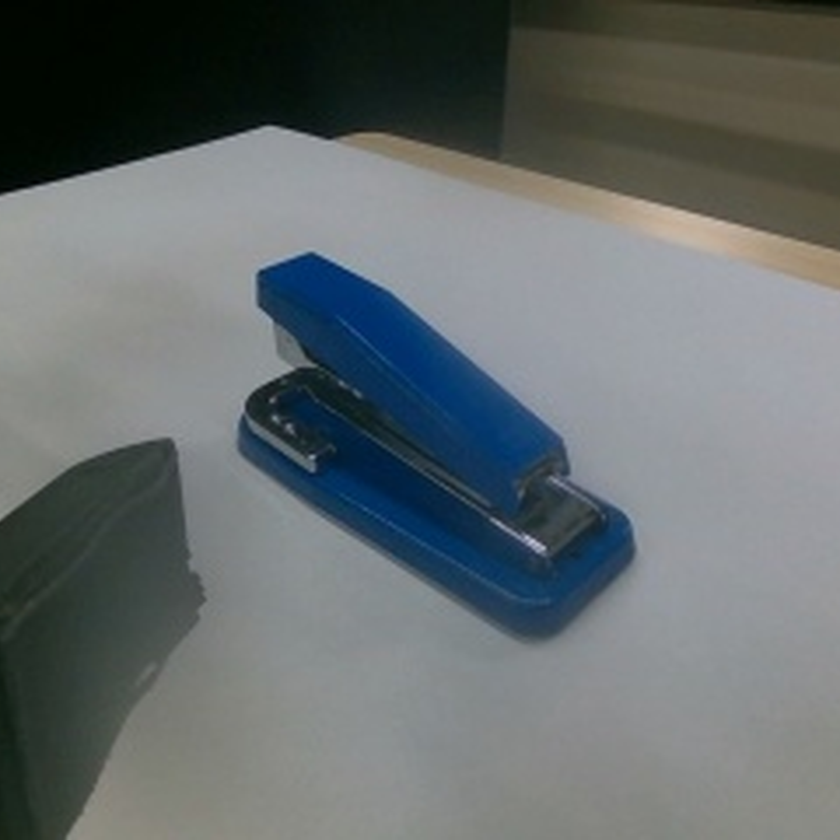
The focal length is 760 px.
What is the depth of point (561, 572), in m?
0.197
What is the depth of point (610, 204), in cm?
50.8
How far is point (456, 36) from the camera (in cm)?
123.8
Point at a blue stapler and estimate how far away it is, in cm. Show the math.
Pixel: (393, 435)
Opposite edges: (359, 535), (478, 371)
Size in the image = √((478 - 359)² + (535 - 371)²) = 203 px
Actual size ≈ 6.0 cm
Depth = focal length × actual size / size in the image = 760 × 6.0 / 203 = 22.5 cm
